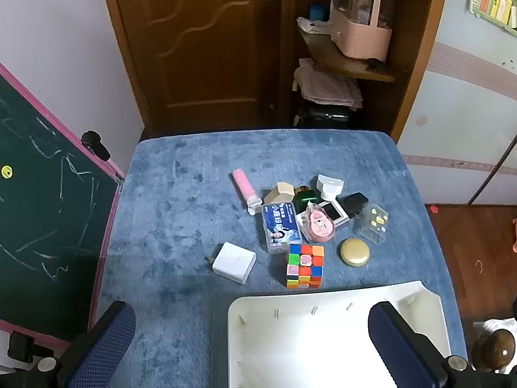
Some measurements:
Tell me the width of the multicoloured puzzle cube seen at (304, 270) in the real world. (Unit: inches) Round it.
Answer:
2
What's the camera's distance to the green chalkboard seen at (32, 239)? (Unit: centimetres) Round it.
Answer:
44
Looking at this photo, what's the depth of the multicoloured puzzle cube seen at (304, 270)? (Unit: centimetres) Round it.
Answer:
40
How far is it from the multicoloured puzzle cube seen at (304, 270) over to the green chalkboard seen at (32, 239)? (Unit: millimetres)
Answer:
525
